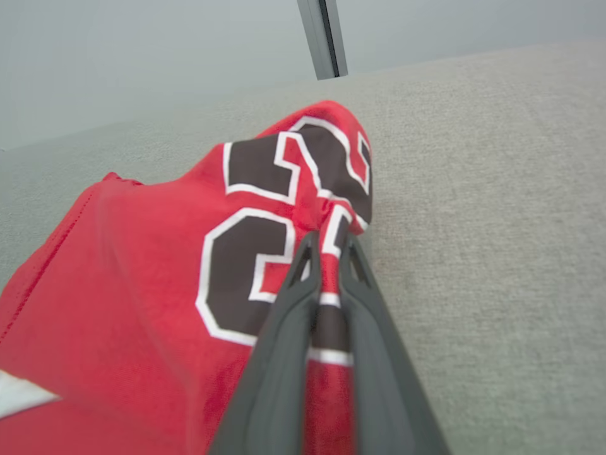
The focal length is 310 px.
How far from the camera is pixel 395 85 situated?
0.274m

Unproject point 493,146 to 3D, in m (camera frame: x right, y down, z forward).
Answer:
(0.117, -0.050, 0.178)

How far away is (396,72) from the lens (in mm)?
302

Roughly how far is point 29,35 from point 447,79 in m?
0.819

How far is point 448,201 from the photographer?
0.518 feet

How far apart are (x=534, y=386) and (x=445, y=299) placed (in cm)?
4.2

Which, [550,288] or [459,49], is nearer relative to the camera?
[550,288]

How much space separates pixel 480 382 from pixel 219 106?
1.146 feet

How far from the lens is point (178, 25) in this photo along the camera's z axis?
1.892 feet

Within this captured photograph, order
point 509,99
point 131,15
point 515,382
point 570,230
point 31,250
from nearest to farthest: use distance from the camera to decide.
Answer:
point 515,382 < point 570,230 < point 509,99 < point 31,250 < point 131,15

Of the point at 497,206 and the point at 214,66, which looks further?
the point at 214,66

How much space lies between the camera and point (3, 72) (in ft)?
2.343

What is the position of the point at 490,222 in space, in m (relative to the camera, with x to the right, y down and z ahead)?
(0.092, -0.002, 0.143)

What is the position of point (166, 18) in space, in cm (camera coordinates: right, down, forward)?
(-24.8, -38.2, 57.1)

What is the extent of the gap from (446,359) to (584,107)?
200 millimetres

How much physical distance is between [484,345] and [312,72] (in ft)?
1.974

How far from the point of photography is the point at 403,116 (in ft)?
0.743

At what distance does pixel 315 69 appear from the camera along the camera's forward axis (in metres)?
0.595

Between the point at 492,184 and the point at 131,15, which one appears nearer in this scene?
the point at 492,184

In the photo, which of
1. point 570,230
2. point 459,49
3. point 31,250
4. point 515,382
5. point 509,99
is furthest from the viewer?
point 459,49

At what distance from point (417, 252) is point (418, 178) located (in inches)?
2.12

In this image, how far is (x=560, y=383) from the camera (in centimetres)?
9.6

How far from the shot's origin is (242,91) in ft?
2.129
